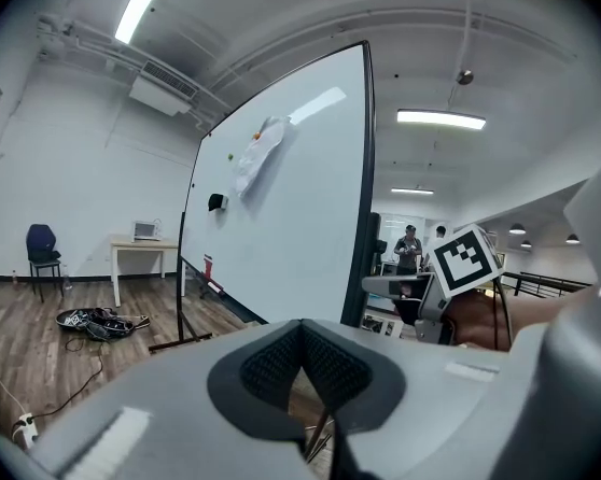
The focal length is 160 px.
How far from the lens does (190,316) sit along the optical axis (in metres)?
1.57

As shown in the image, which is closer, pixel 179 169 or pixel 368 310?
pixel 368 310

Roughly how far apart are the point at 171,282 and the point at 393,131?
17.321 feet

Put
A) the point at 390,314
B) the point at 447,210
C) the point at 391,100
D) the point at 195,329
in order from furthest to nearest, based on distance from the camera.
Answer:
the point at 447,210 > the point at 391,100 > the point at 195,329 > the point at 390,314

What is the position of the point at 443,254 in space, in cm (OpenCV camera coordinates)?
(16.0, 1.6, 14.7)

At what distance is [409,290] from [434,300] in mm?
37

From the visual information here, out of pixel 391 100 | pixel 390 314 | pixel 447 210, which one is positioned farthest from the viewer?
pixel 447 210

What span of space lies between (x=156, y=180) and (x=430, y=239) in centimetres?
735.1

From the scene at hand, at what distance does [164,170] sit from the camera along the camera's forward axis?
2192mm

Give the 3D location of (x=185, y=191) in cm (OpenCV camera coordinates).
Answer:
(-213.5, -91.6, 260.8)

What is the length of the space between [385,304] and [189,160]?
3.62 meters

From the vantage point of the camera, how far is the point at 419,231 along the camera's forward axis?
477.6 centimetres

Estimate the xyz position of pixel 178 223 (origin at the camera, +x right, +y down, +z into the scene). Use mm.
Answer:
(-2248, -310, 2586)

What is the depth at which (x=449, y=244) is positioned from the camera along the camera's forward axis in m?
0.14

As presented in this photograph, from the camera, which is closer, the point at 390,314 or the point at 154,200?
the point at 390,314

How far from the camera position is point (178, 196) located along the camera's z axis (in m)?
2.50

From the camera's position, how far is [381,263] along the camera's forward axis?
182.06 inches

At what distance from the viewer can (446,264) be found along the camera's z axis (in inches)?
5.59

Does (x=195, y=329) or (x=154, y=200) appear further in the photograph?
(x=154, y=200)

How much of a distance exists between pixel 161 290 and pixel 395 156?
5942 millimetres

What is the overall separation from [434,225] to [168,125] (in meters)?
7.49

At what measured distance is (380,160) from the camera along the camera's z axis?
167.77 inches

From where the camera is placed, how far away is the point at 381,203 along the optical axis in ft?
17.89
